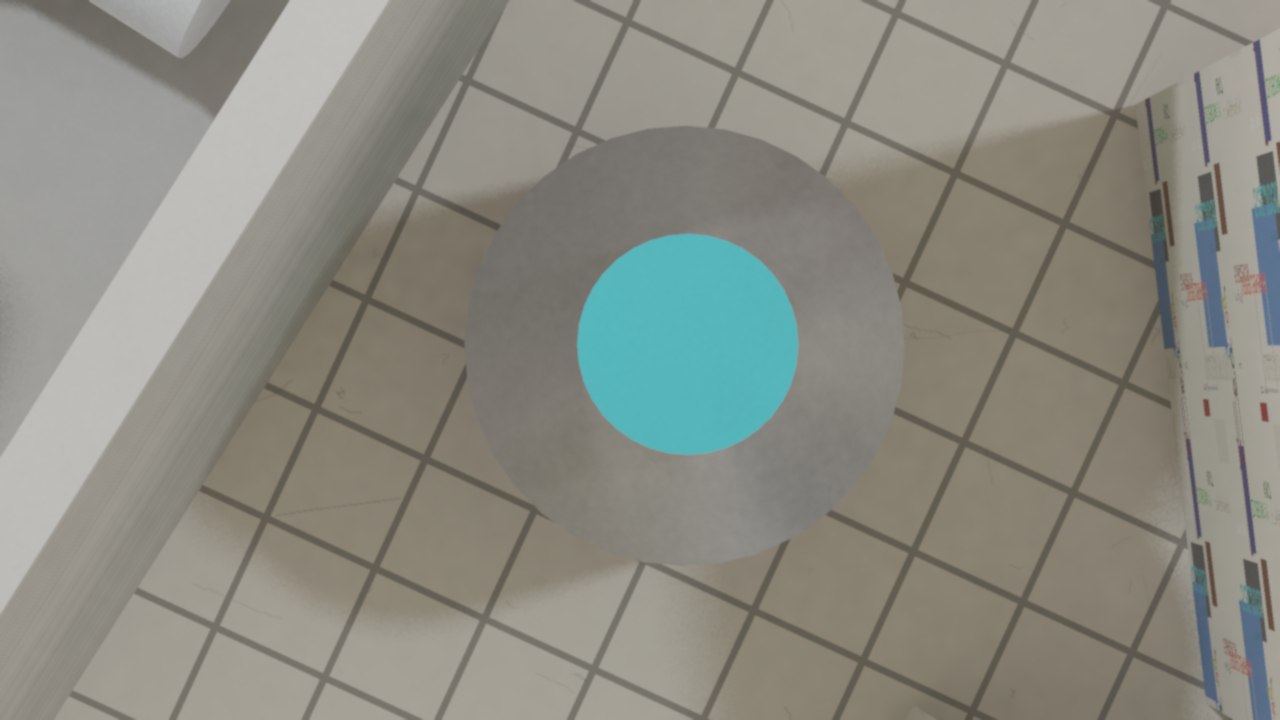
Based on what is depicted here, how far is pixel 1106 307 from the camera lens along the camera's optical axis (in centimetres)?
67.9

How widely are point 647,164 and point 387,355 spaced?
11.0cm

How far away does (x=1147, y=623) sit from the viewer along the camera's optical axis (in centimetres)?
67.9

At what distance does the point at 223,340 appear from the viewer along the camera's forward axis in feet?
1.86

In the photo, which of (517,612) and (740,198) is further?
(517,612)

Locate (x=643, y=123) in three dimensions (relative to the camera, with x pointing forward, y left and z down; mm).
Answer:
(679, -1, -40)

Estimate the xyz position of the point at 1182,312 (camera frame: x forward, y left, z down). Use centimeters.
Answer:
(65.0, -8.7, -0.8)

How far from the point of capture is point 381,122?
0.59m

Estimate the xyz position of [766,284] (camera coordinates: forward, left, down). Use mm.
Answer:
(549, -17, -10)

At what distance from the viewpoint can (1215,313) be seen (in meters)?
0.61

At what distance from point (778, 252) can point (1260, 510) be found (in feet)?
0.27

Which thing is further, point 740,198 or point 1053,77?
point 1053,77

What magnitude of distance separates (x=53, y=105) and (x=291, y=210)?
0.452ft

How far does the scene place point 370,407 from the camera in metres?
0.68

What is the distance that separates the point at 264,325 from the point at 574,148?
86 millimetres

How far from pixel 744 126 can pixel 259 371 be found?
0.09 metres

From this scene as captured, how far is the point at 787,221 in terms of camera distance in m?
0.58

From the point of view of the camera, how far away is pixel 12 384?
2.217 ft

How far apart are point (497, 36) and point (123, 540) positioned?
4.80 inches

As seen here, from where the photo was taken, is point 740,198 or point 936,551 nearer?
point 740,198

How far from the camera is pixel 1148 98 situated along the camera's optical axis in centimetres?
66.1
